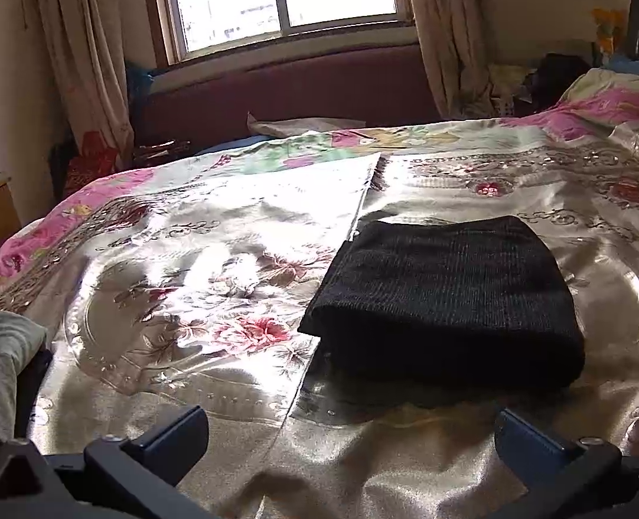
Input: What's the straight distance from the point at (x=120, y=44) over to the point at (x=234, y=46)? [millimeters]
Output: About 662 mm.
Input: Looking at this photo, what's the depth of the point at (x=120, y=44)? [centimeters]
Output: About 209.6 cm.
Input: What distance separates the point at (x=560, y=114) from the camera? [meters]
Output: The camera is 0.934 m from the point at (x=560, y=114).
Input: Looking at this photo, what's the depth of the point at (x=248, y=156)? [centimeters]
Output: Depth: 122.0 cm.
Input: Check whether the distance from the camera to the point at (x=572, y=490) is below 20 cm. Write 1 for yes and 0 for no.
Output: 1
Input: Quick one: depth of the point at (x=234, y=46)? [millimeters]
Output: Its depth is about 2285 mm.
